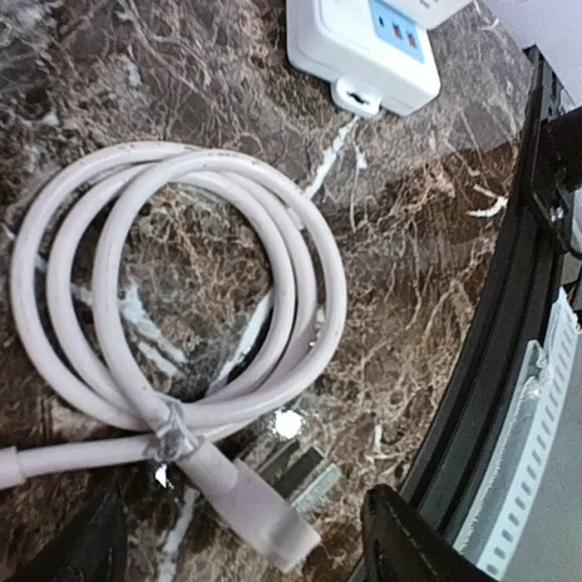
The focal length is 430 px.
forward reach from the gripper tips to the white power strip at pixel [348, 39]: 129 mm
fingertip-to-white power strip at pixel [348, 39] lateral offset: right: 44 mm
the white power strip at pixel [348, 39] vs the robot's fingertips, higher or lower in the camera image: higher
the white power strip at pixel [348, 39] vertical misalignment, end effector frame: up: 117 mm
